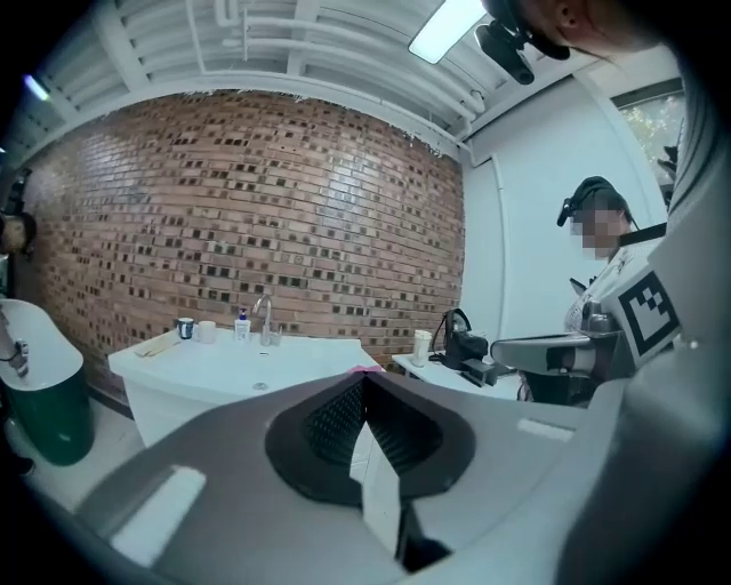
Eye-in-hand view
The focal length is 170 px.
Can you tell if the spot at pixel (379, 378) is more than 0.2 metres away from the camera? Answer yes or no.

no

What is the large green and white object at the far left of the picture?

A bathtub

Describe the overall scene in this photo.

A gripper points into a room with a brick wall, a white sink and a green and white bathtub. On the right, a person in a dark cap stands near a small white table with a black bag on it, and part of another person is close to the camera. Pipes and a bright light run along the white ceiling.

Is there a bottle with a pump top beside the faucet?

Yes, a pump bottle stands just to the left of the faucet.

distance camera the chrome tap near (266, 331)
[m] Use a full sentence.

The scene depth at the chrome tap near (266, 331) is 0.757 metres.

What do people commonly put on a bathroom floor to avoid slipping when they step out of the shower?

A bath mat

